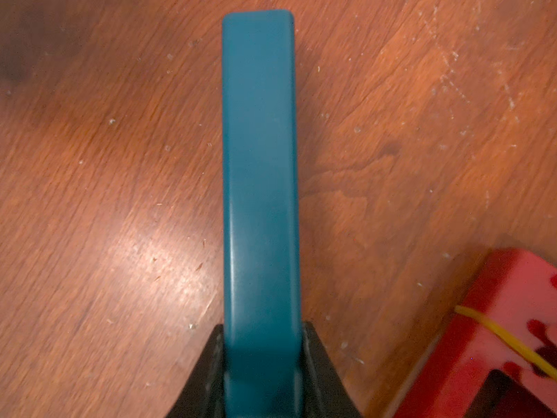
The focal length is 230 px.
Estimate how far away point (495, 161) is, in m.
0.117
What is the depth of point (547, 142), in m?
0.118
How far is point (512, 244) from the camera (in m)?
0.115
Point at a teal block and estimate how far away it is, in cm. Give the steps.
Position in the image: (258, 173)
Edge pixels: (223, 214), (298, 213)
Size in the image = √((298 - 223)² + (214 - 213)²) = 75 px
Real size ≈ 2.6 cm
Distance from the camera = focal length · real size / size in the image = 230 · 2.6 / 75 = 8.0 cm
